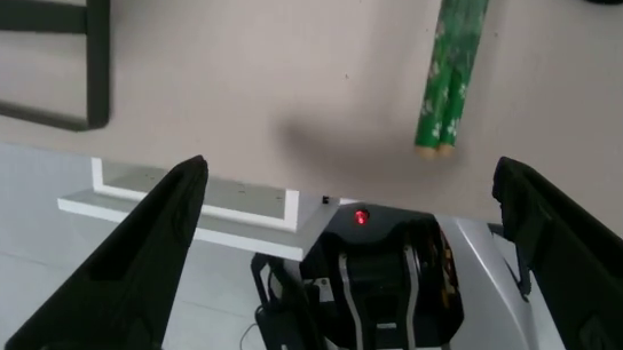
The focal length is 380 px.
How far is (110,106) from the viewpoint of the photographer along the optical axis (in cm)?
19.0

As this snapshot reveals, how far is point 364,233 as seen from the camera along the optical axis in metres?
0.77

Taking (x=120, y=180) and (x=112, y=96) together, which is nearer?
(x=112, y=96)

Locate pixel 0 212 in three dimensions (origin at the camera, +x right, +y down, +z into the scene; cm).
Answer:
(-110.3, 13.2, 135.3)

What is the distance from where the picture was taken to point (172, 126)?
18.3 cm

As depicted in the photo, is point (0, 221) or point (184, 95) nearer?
point (184, 95)

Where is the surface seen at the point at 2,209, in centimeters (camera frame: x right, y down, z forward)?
(-108.9, 12.3, 134.5)

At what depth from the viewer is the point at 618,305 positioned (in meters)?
0.07

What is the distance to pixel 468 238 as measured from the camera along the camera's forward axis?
2.271 ft

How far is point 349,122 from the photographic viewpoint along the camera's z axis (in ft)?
0.53

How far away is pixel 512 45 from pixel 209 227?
43.4cm

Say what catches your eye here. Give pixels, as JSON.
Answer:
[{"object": "chopsticks", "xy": [452, 64]}]

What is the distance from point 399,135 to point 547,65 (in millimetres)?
61

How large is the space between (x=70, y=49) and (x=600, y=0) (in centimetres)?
22.3

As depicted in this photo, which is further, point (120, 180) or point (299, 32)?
point (120, 180)

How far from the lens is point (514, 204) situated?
0.353 feet

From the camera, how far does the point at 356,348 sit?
2.691 feet
